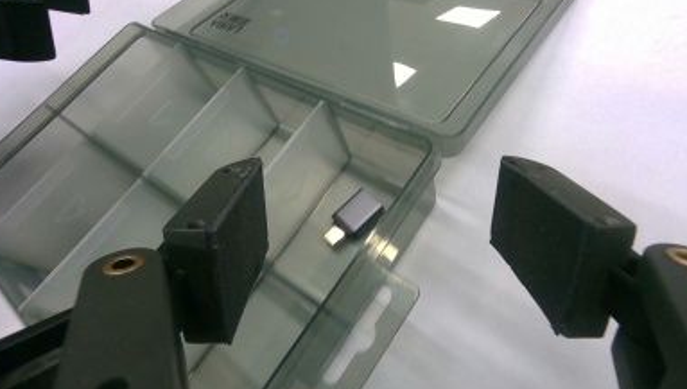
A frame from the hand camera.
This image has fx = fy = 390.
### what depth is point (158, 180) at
Looks like 16.2 cm.

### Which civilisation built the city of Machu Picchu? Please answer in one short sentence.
Machu Picchu was built by the Inca civilisation.

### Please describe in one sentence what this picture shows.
Black gripper fingers are positioned above an open, translucent grey compartment box that holds a small dark adapter with a metal connector, all on a white surface.

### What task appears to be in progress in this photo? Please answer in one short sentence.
The gripper appears to be either picking up a small adapter from a compartment box or placing it there.

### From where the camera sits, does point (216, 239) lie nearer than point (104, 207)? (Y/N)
Y

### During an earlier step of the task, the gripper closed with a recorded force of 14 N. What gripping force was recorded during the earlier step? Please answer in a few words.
14 N

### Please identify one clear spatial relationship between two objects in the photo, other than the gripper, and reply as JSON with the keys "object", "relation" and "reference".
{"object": "small dark adapter", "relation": "in", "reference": "translucent compartment box"}

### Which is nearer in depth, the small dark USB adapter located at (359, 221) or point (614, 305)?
Should be point (614, 305).

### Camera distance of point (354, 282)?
I'd estimate 11.7 cm.

